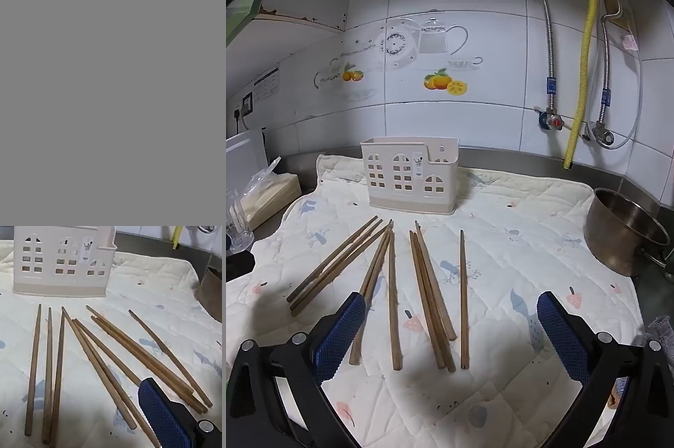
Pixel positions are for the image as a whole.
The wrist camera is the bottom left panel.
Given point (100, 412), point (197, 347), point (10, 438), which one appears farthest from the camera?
point (197, 347)

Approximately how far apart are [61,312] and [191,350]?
0.248 metres

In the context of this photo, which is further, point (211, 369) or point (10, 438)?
point (211, 369)

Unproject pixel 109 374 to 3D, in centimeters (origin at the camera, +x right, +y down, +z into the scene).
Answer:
(0.0, 4.9, 28.4)

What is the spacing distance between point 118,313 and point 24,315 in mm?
176

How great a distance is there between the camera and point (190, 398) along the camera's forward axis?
0.287m

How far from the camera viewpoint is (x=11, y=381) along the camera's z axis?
0.236 m

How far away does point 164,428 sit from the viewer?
0.087 m

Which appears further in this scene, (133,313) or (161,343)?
(133,313)

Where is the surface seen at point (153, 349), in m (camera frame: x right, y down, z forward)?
(0.072, 0.021, 0.359)

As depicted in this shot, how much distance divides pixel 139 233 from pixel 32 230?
1.100 ft

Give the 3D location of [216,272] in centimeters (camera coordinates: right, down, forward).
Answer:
(33.4, -17.9, 58.7)

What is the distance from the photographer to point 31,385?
9.48 inches

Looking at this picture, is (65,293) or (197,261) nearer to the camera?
(65,293)

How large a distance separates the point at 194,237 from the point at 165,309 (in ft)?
1.089

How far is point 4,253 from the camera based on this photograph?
39.0cm

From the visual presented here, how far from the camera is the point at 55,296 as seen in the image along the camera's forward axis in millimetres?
406

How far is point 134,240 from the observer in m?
0.528

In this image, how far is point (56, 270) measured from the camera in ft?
1.231

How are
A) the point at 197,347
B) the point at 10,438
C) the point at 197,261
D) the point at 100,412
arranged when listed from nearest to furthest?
1. the point at 10,438
2. the point at 100,412
3. the point at 197,347
4. the point at 197,261

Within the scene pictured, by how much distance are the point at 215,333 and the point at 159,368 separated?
22.6 cm

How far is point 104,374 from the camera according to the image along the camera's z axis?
281 millimetres

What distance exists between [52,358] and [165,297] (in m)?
0.357
